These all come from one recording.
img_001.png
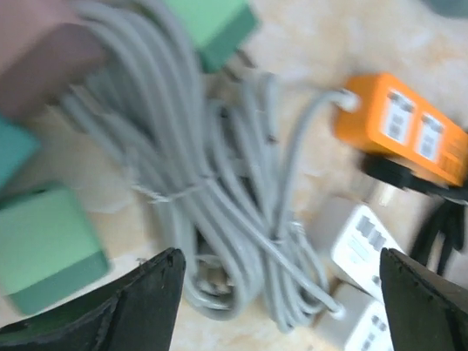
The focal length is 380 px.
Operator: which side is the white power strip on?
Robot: right
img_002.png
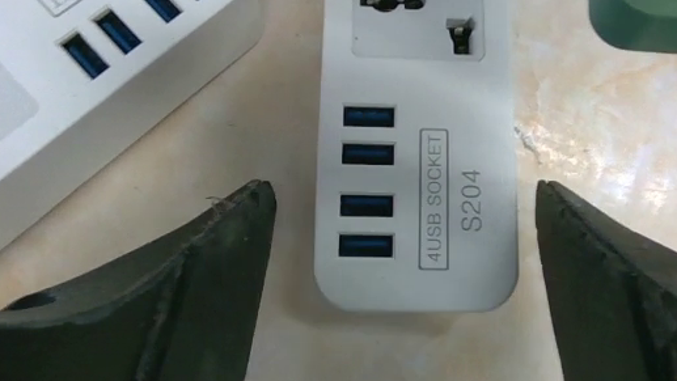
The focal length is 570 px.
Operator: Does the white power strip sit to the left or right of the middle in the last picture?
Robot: left
